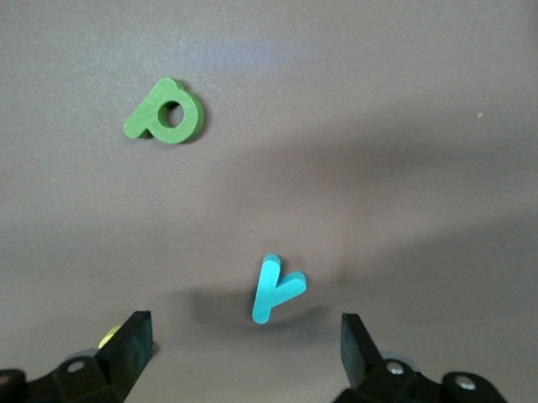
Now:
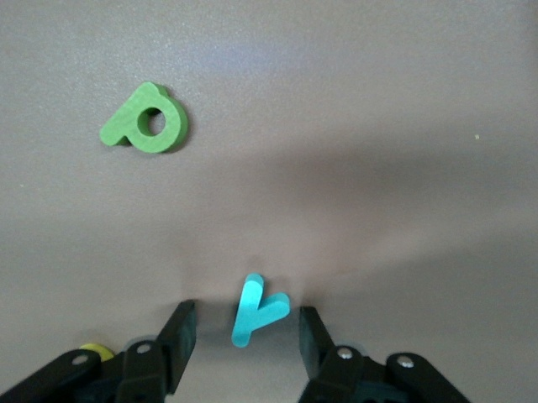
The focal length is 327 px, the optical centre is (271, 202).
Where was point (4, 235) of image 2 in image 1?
[39, 227]
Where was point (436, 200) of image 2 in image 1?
[442, 177]
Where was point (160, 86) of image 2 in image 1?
[177, 81]
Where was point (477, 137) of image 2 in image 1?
[480, 115]
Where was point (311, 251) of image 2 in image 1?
[324, 231]
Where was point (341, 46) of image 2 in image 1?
[346, 34]
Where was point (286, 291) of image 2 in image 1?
[302, 270]
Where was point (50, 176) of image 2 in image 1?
[78, 170]
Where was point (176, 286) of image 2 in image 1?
[199, 269]
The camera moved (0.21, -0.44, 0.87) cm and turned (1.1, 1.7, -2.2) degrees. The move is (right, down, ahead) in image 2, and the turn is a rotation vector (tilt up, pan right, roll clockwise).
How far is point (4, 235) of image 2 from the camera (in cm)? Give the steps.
In image 1: (39, 227)
Lens distortion: small
With the camera's turn undone = (39, 227) rotated by (-1.1, -1.7, 2.2) degrees = (23, 225)
Disparity in x = 23 - 4 = 19 px
Pixels from centre = 23 - 271 = -248 px
Depth = (focal length × move right - pixels from centre × move ahead) / disparity = (327 × 0.21 - (-248) × 0.87) / 19 = (68.67 - (-215.76)) / 19 = 284.43 / 19 = 15.0 cm
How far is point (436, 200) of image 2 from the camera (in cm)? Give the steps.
In image 1: (442, 177)
Lens distortion: small
With the camera's turn undone = (442, 177) rotated by (-1.1, -1.7, 2.2) degrees = (430, 190)
Disparity in y = 190 - 200 = -10 px
Pixels from centre = 190 - 202 = -12 px
Depth = (focal length × move down - pixels from centre × move ahead) / disparity = (327 × (-0.44) - (-12) × 0.87) / (-10) = (-143.88 - (-10.44)) / (-10) = -133.44 / (-10) = 13.3 cm
